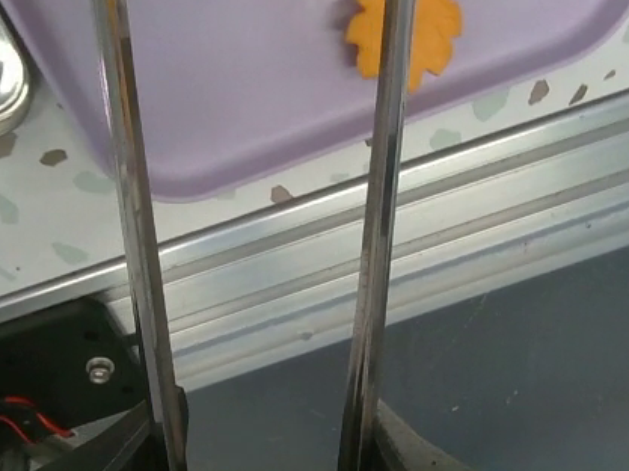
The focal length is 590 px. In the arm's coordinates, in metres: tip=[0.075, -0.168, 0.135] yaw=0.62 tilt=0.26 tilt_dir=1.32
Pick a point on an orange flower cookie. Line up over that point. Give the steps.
Orange flower cookie: pixel (438, 21)
Where the gripper would land: (218, 189)
Offset right in the picture: about 0.082 m
Offset up in the picture: about 0.060 m
Picture right, in the arm's axes = (cos(yaw), sin(yaw)) = (cos(0.62), sin(0.62)) = (0.814, 0.581)
Picture up, in the arm's axes = (-sin(yaw), cos(yaw)) = (-0.581, 0.814)
Move = offset right * picture right + offset up * picture up = 0.082 * (0.814, 0.581) + 0.060 * (-0.581, 0.814) = (0.032, 0.096) m
Target = tip + move = (0.075, -0.168) + (0.032, 0.096) = (0.107, -0.072) m
Length of the move = sqrt(0.032^2 + 0.096^2) = 0.101 m
Already lined up (within 0.02 m)? 0.101 >= 0.02, so no
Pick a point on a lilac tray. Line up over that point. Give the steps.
Lilac tray: pixel (251, 86)
Where the gripper would land: (218, 189)
Offset right in the picture: about 0.017 m
Offset up in the picture: about 0.037 m
Picture right, in the arm's axes = (cos(yaw), sin(yaw)) = (cos(0.62), sin(0.62)) = (0.814, 0.581)
Picture up, in the arm's axes = (-sin(yaw), cos(yaw)) = (-0.581, 0.814)
Move = offset right * picture right + offset up * picture up = 0.017 * (0.814, 0.581) + 0.037 * (-0.581, 0.814) = (-0.008, 0.040) m
Target = tip + move = (0.075, -0.168) + (-0.008, 0.040) = (0.067, -0.128) m
Length of the move = sqrt((-0.008)^2 + 0.040^2) = 0.041 m
Already lined up (within 0.02 m)? 0.041 >= 0.02, so no
